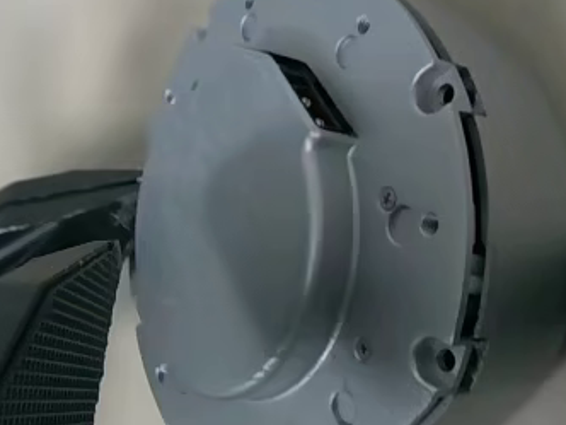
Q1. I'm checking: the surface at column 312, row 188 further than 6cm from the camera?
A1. Yes.

